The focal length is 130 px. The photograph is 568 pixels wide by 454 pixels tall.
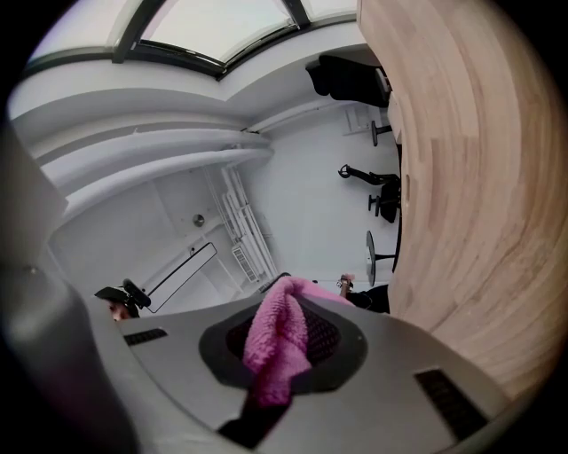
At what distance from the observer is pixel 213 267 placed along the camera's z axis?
2.387m

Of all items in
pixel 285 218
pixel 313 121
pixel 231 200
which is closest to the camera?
pixel 313 121

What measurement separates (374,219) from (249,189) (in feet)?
7.761

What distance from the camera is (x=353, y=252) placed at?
2.349 m

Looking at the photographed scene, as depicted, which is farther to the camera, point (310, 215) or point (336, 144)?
point (310, 215)

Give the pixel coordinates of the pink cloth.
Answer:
[280, 332]

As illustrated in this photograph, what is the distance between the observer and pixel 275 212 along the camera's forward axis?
8.643 ft

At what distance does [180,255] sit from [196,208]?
84.5 centimetres

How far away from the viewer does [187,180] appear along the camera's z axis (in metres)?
1.909

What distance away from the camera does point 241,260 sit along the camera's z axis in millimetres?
2458

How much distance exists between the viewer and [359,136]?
148.3 cm

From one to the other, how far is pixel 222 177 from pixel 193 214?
2.832ft

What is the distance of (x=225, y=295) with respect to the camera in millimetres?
2529

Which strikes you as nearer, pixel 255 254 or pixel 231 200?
pixel 231 200

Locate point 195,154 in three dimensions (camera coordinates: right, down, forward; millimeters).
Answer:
(-762, -607, 889)

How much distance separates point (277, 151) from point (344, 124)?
1.101 meters

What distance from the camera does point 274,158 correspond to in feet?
6.877

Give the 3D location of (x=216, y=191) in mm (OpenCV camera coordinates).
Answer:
(-1326, -694, 2264)
